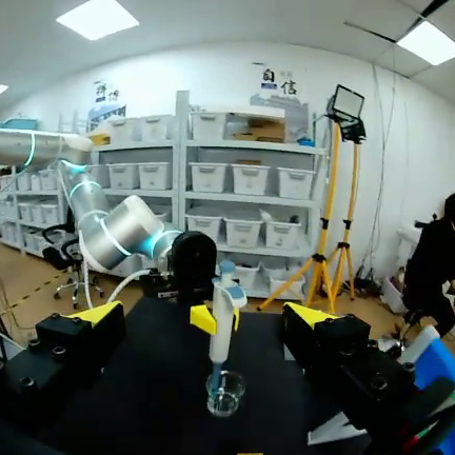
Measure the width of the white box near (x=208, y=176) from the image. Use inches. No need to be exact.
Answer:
Somewhere near 10 inches.
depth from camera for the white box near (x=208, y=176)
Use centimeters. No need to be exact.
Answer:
About 169 centimeters.
